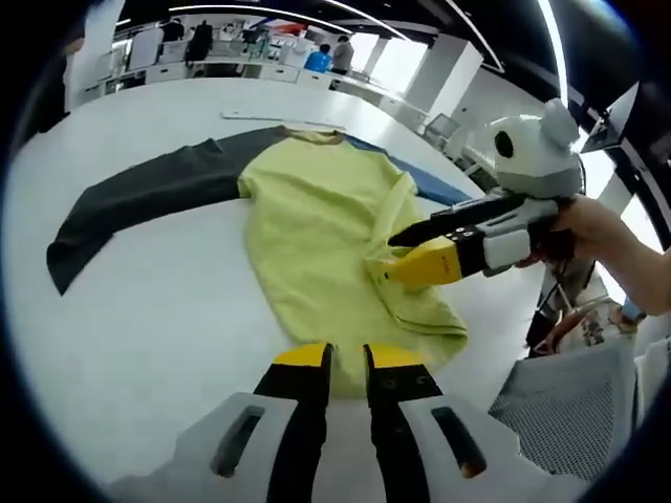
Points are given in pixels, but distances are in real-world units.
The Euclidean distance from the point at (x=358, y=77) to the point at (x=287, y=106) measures 403.8 centimetres.
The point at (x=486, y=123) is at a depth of 332.6 centimetres.
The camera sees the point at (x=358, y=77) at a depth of 328.1 centimetres.
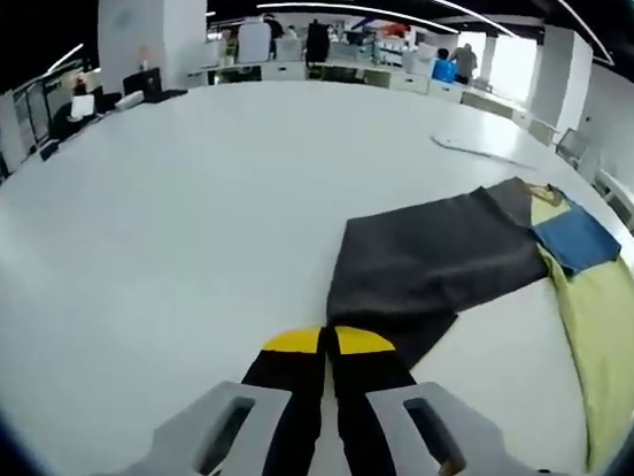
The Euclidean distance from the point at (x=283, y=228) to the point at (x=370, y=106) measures 52.0 centimetres.
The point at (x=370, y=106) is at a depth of 56.8 centimetres.
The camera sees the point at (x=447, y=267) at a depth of 17.4 centimetres.
